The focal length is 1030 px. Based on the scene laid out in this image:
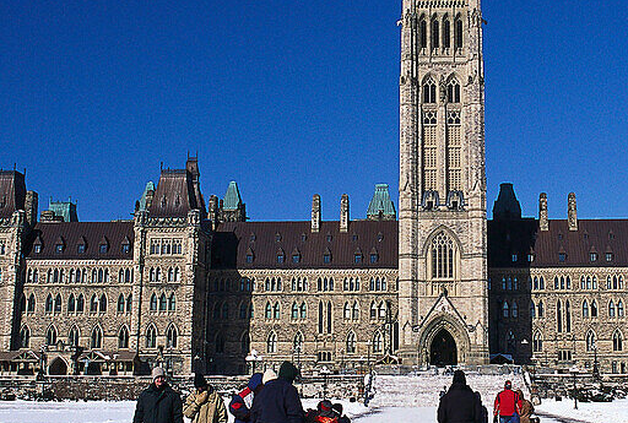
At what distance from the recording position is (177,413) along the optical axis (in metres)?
17.2

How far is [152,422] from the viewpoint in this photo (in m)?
16.9

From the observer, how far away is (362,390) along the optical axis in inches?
2526

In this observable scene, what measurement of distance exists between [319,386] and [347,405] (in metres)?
15.0

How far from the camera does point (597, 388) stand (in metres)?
68.5

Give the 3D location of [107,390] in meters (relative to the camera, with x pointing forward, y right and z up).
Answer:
(68.22, -12.93, -11.32)

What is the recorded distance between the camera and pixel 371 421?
1648 inches

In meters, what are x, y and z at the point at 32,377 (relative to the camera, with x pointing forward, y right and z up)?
(82.81, -21.26, -12.59)

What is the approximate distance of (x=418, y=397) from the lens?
2632 inches

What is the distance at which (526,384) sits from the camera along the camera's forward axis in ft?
216

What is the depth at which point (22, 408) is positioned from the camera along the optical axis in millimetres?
54686

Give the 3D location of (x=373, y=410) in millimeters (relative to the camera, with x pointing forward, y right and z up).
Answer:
(54435, 3183, -10376)

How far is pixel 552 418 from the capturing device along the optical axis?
43190mm
